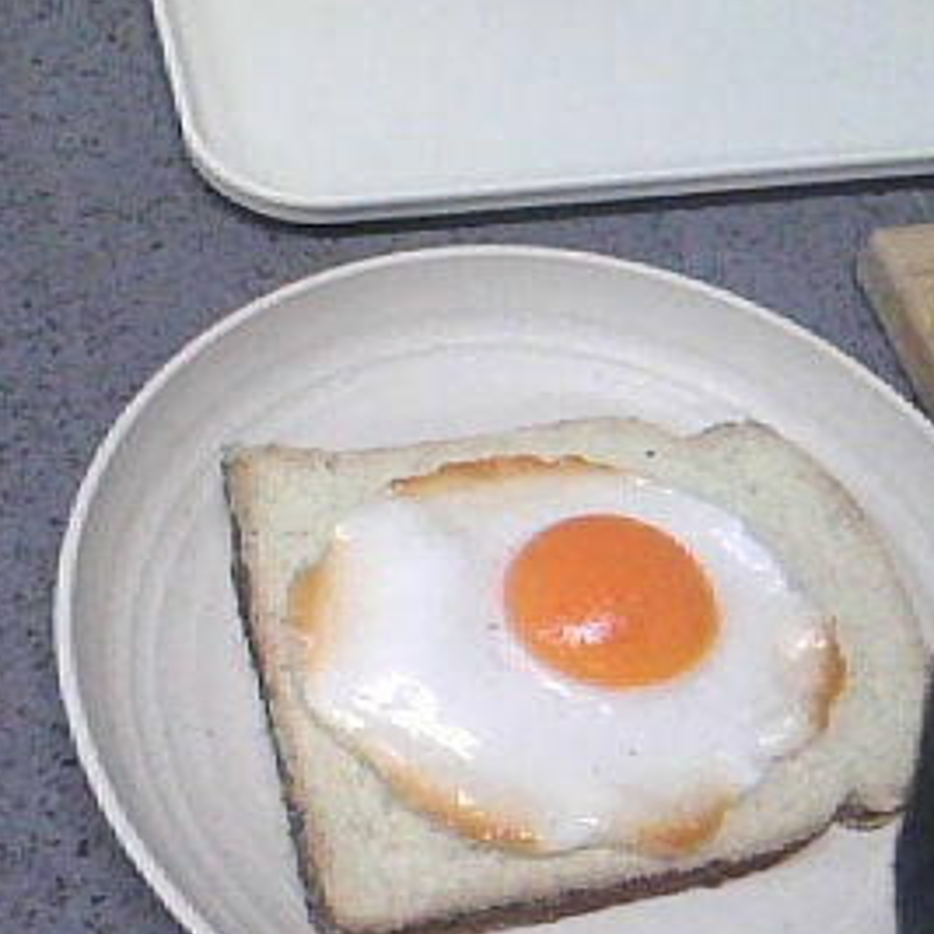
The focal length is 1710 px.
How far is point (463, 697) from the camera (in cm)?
31.7
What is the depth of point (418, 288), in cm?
39.2
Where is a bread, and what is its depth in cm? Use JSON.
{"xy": [393, 879], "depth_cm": 30.0}
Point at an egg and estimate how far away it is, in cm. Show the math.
Location: (564, 652)
Opposite edges: (393, 484), (722, 813)
Size in the image = sqrt((722 - 393)^2 + (813 - 484)^2) = 465 px
Real size: about 8.9 cm
Depth = focal length * real size / size in the image = 1710 * 8.9 / 465 = 32.7 cm
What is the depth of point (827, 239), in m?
0.45
